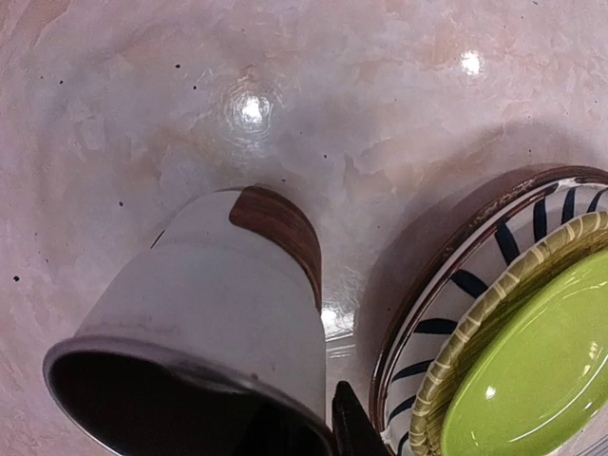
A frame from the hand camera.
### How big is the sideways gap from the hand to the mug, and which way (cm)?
2.2 left

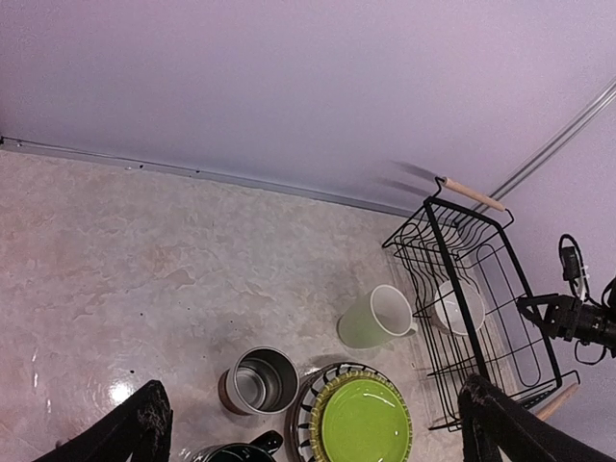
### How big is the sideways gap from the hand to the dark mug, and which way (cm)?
4.9 left

